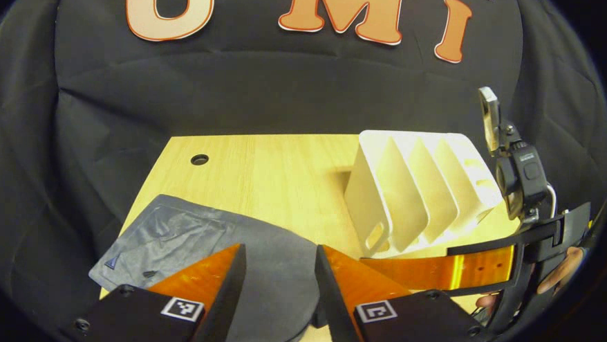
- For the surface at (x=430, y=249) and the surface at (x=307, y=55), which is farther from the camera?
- the surface at (x=307, y=55)
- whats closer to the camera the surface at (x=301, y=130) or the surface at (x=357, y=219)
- the surface at (x=357, y=219)
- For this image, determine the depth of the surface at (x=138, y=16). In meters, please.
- 0.331 metres
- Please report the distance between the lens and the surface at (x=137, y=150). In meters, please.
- 0.666 metres
